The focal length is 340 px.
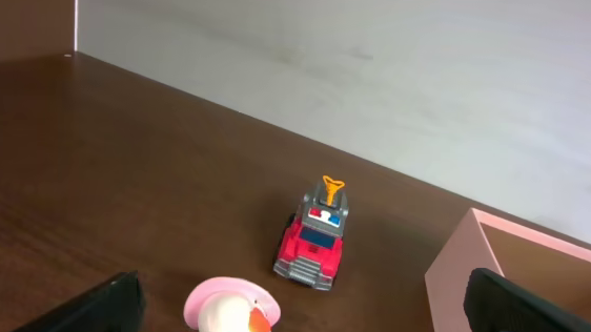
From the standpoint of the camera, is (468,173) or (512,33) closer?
(512,33)

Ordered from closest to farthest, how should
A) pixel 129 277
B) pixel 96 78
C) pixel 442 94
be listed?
pixel 129 277
pixel 442 94
pixel 96 78

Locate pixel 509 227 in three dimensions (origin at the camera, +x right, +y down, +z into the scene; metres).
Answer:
(0.224, 0.065, 0.348)

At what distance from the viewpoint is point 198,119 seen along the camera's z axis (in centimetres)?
57.0

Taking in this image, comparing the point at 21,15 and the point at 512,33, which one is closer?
the point at 512,33

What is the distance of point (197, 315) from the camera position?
0.763ft

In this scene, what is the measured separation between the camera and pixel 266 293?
25.3 cm

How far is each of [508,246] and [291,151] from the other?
33.7 cm

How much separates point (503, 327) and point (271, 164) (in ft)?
1.462

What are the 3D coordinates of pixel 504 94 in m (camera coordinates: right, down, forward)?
(0.334, -0.115, 0.532)

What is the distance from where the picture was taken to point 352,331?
298 millimetres

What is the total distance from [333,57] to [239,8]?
0.583 feet

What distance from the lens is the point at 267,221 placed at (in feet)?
1.302

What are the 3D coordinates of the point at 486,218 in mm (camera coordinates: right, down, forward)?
(200, 55, 349)

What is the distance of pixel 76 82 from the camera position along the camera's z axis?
557 mm

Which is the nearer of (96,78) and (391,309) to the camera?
(391,309)

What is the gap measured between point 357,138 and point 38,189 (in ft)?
1.525

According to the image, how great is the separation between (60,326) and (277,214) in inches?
13.69

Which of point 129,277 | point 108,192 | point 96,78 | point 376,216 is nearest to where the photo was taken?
point 129,277

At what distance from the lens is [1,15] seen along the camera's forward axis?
0.529m

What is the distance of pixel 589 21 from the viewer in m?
0.469

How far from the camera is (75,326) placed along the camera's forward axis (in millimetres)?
69

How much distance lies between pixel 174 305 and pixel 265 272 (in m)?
0.088
